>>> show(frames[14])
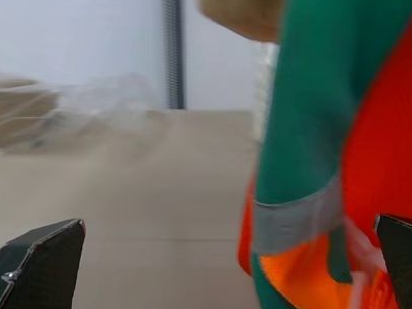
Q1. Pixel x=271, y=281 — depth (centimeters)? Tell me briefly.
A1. The distance between the lens and pixel x=271, y=281 is 13.8cm.

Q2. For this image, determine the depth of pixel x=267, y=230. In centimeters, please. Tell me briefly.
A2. Measured from the camera, pixel x=267, y=230 is 13.2cm away.

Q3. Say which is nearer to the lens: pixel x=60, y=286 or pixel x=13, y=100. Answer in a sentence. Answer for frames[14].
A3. For pixel x=60, y=286 versus pixel x=13, y=100, closer to the camera is pixel x=60, y=286.

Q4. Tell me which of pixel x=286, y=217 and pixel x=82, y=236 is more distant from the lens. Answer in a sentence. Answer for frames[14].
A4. Between pixel x=286, y=217 and pixel x=82, y=236, the more distant from the lens is pixel x=286, y=217.

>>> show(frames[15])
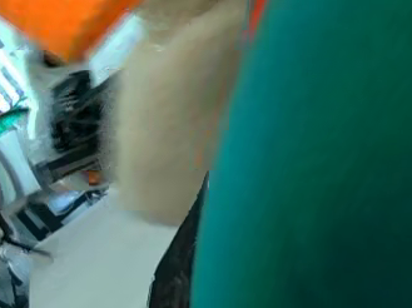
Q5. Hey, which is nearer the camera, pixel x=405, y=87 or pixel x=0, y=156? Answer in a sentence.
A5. Of the two, pixel x=405, y=87 and pixel x=0, y=156, the one nearest the camera is pixel x=405, y=87.

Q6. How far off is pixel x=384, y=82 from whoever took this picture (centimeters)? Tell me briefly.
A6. The estimated depth of pixel x=384, y=82 from the camera is 5.9cm.

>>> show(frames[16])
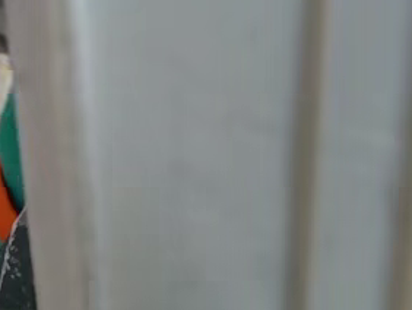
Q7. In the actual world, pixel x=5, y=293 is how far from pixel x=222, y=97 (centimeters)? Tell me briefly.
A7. Pixel x=222, y=97 lies at a distance from pixel x=5, y=293 of about 3.4cm.

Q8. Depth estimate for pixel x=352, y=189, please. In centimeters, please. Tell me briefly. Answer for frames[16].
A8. The camera's distance to pixel x=352, y=189 comes out to 6.1cm.

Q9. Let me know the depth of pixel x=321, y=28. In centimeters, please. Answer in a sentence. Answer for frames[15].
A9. From where the picture was taken, pixel x=321, y=28 is about 6.0cm away.

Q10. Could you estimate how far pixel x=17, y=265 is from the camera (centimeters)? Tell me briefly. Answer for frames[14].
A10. Pixel x=17, y=265 lies at roughly 6.8cm from the camera.

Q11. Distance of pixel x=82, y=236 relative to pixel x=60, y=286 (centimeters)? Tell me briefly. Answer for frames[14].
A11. Taking depth into account, pixel x=60, y=286 and pixel x=82, y=236 are 1.8cm apart.

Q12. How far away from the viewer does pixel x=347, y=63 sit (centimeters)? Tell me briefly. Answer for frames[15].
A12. The depth of pixel x=347, y=63 is 6.0cm.

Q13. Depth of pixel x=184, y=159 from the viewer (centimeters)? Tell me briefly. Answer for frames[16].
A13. Along the camera's viewing axis, pixel x=184, y=159 is 5.7cm out.

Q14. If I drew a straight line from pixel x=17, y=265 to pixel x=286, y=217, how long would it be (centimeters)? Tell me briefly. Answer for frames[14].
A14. Measured in 3D, the distance from pixel x=17, y=265 to pixel x=286, y=217 is 8.5cm.

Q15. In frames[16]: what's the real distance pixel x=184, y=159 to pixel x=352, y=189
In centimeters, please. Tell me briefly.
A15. The distance separating pixel x=184, y=159 and pixel x=352, y=189 is roughly 1.7cm.

